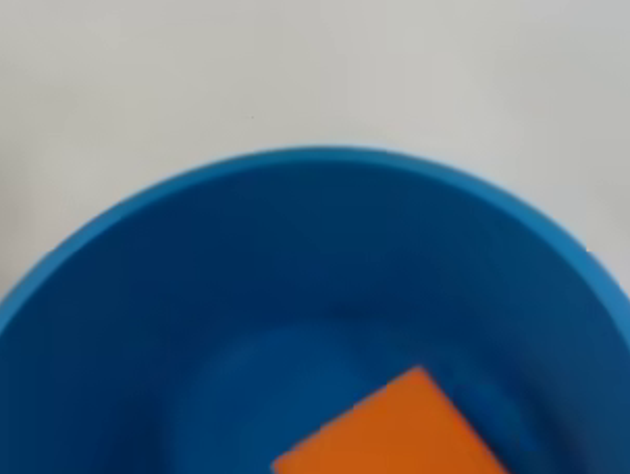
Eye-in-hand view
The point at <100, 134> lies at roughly 371 mm from the camera.
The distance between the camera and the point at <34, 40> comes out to 448 mm.
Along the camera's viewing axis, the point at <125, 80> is 405 mm out.
